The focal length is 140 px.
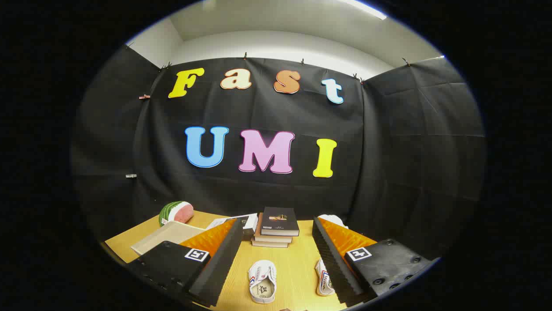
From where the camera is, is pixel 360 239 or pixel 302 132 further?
pixel 302 132

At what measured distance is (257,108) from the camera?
0.965m

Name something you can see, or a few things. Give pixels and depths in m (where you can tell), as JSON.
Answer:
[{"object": "white shoe", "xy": [262, 282]}, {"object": "watermelon slice", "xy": [176, 212], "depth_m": 0.544}]

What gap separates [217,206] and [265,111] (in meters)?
0.843

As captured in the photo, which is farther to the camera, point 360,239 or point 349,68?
point 349,68

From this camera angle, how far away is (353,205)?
1.056m

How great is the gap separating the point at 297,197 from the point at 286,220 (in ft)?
1.279

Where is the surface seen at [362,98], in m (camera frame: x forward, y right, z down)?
(1.105, 0.821, -0.634)

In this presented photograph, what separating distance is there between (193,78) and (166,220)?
1171mm

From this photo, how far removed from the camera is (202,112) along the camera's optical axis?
2.994ft

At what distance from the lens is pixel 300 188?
3.275ft

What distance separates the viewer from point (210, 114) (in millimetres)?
922

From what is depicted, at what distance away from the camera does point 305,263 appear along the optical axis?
16.13 inches

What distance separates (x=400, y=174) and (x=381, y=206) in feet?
1.051

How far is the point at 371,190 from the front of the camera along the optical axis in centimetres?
96.1

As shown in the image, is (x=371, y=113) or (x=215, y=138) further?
(x=371, y=113)

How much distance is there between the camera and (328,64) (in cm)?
110.8

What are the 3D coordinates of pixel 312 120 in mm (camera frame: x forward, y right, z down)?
(1022, 272, -300)
